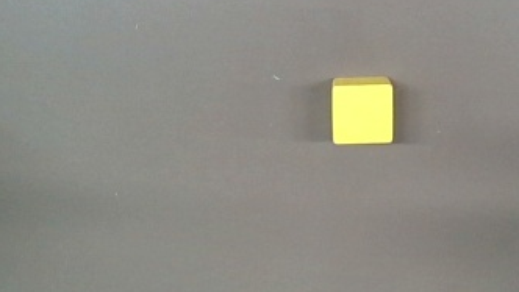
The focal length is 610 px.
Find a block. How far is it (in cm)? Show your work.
Pixel: (363, 111)
Edges: (363, 77), (363, 144)
Apparent span = 144 - 77 = 67 px
Physical span: about 5.6 cm
Distance from the camera = focal length * physical span / apparent span = 610 * 5.6 / 67 = 51.0 cm
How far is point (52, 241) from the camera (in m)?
0.577
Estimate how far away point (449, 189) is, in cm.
56.0
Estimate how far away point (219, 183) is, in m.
0.563
